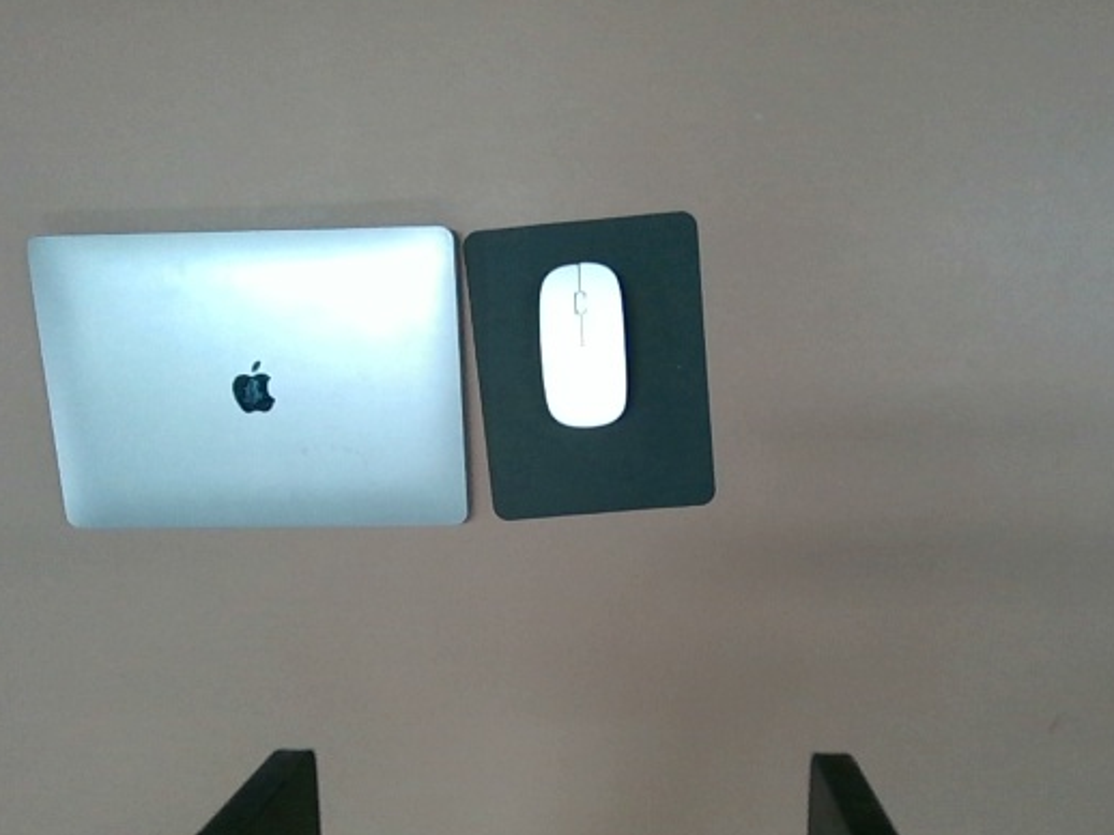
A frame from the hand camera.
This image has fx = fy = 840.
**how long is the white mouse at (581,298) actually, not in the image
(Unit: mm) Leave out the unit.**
114

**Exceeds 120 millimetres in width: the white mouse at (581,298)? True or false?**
false

